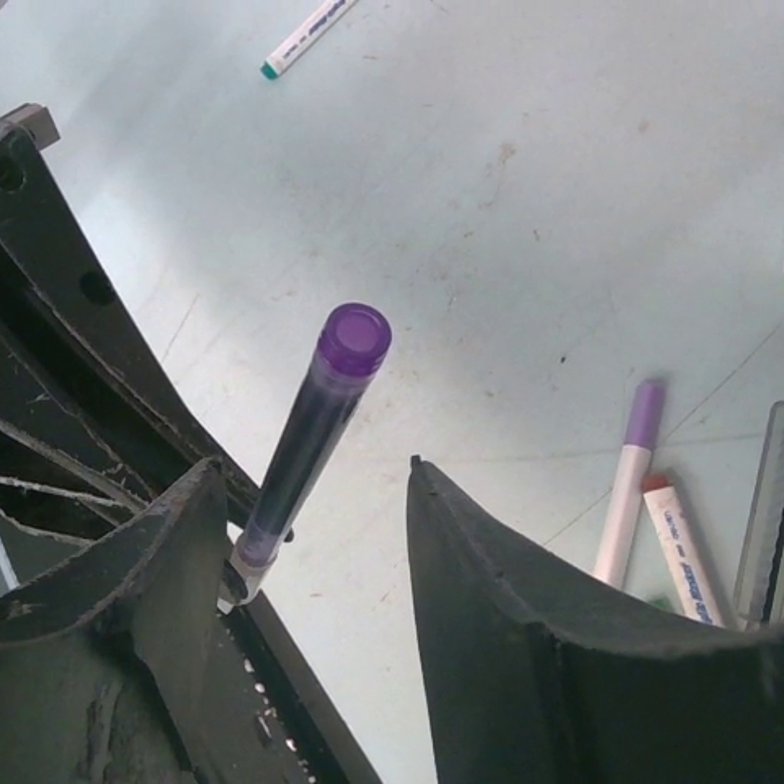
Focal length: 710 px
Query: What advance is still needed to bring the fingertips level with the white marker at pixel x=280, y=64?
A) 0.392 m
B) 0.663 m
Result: A)
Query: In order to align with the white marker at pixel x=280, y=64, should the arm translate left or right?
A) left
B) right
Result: A)
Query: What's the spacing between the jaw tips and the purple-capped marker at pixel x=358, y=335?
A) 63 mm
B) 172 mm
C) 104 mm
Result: A)
